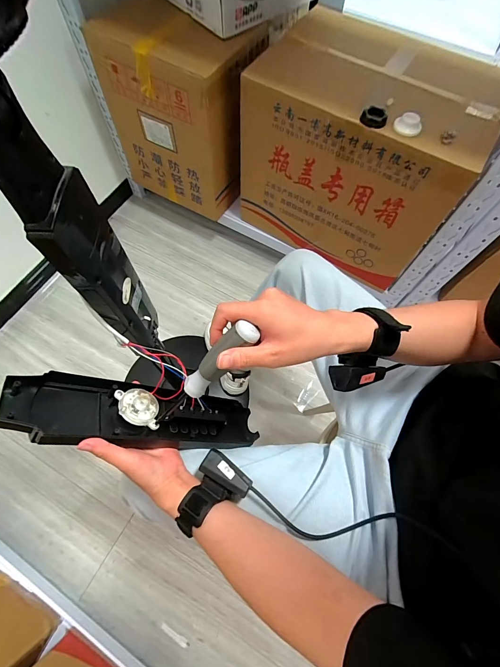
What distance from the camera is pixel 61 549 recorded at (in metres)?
0.841

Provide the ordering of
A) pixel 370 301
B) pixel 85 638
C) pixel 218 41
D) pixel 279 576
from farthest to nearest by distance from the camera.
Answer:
pixel 218 41, pixel 85 638, pixel 370 301, pixel 279 576

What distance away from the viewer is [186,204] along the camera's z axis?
1.202m

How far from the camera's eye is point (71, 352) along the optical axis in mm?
1095

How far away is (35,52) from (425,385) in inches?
55.03

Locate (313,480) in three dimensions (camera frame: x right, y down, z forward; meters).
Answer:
(0.089, 0.208, 0.423)

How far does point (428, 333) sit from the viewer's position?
348mm

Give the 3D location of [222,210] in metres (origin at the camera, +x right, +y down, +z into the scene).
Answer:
(-0.103, -0.459, 1.172)

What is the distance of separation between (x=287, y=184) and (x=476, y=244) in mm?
524

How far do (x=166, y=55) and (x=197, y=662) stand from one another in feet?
4.997

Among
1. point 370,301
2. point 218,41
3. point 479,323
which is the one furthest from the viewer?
point 218,41

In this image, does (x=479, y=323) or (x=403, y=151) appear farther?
(x=403, y=151)

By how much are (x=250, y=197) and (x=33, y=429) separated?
96.4cm

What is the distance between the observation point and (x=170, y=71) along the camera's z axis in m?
0.802

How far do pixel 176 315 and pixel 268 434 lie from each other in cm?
55.8

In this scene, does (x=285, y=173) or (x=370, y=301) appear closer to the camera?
(x=370, y=301)

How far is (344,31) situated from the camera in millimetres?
833

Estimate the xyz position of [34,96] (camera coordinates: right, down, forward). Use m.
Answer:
(-0.722, -0.791, 1.050)

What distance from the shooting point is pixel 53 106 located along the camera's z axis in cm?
108.4

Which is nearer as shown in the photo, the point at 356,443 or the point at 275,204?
the point at 356,443

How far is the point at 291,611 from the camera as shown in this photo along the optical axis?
270 millimetres

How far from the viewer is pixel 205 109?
2.802 feet

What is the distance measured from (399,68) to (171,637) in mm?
1529
